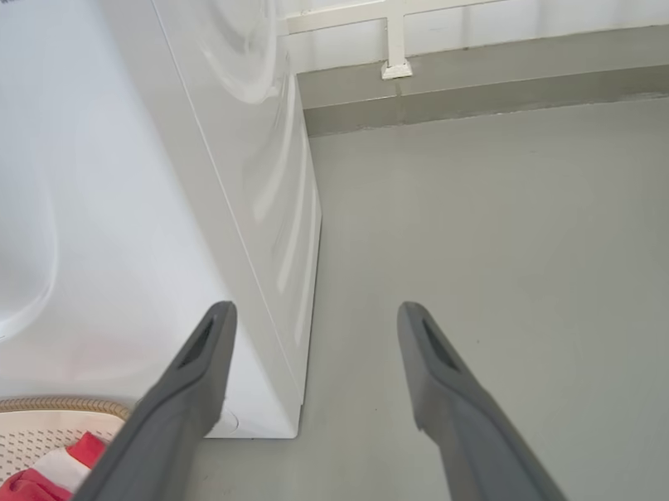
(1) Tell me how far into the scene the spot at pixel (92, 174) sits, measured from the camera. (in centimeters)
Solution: Around 20.3 cm
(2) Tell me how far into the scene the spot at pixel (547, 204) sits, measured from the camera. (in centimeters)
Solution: Around 66.5 cm
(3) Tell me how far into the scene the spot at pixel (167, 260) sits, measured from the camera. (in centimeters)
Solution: Around 24.4 cm
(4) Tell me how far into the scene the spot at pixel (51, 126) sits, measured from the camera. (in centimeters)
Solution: Around 18.4 cm
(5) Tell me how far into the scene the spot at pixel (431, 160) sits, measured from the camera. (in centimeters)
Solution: Around 80.5 cm
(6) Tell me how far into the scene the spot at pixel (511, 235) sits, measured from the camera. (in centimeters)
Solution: Around 62.8 cm
